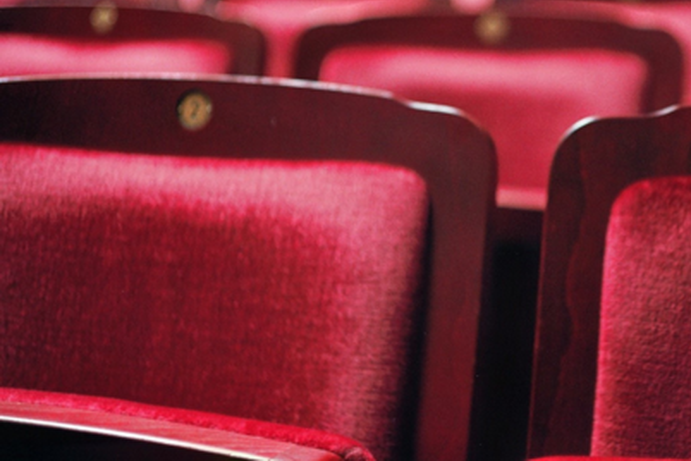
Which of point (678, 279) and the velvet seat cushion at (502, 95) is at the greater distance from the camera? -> The velvet seat cushion at (502, 95)
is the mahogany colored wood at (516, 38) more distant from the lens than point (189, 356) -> Yes
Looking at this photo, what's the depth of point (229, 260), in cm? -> 136.4 centimetres
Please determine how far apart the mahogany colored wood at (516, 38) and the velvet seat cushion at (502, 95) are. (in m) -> 0.076 metres
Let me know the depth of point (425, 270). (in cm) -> 135.3 centimetres
